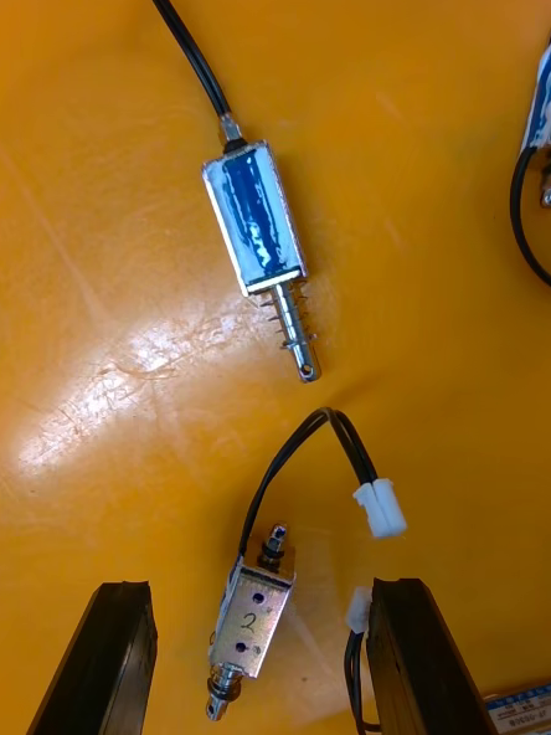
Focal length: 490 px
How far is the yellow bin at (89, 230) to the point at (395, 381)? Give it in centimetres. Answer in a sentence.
The estimated distance from the point at (395, 381) to the yellow bin at (89, 230) is 8.6 centimetres.

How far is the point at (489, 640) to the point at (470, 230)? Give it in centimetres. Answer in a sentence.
The estimated distance from the point at (470, 230) to the point at (489, 640) is 10.8 centimetres.

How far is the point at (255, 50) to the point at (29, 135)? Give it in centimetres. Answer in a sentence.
The estimated distance from the point at (29, 135) to the point at (255, 50) is 6.0 centimetres.

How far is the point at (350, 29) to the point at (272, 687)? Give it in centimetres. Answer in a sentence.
The estimated distance from the point at (272, 687) to the point at (350, 29) is 17.3 centimetres.

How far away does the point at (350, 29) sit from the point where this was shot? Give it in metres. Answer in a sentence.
The range from the camera to the point at (350, 29) is 0.110 metres.

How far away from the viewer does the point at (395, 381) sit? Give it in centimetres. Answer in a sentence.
The point at (395, 381) is at a depth of 12.2 centimetres.

